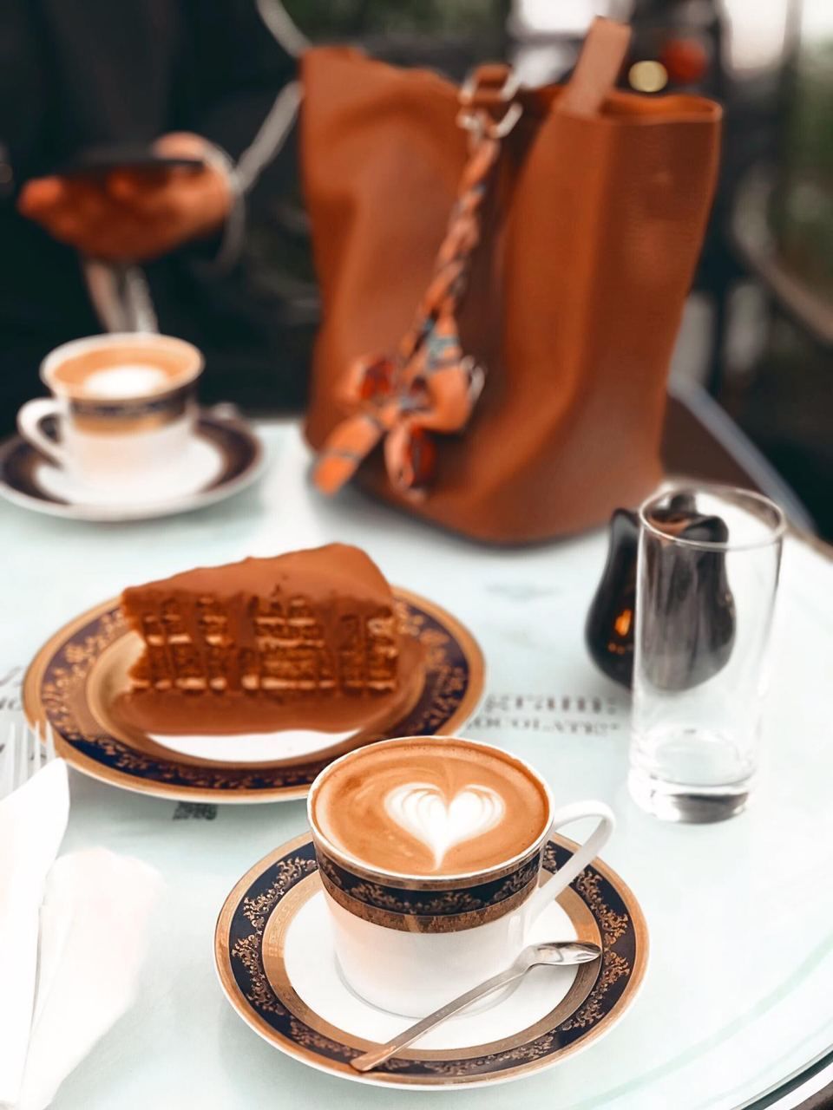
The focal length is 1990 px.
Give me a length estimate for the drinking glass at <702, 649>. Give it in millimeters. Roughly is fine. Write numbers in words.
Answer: One hundred thirty-eight millimetres
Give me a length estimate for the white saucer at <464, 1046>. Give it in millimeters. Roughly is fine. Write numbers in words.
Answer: One hundred forty-three millimetres
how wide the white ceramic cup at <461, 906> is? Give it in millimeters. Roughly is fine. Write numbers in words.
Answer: Eighty-eight millimetres
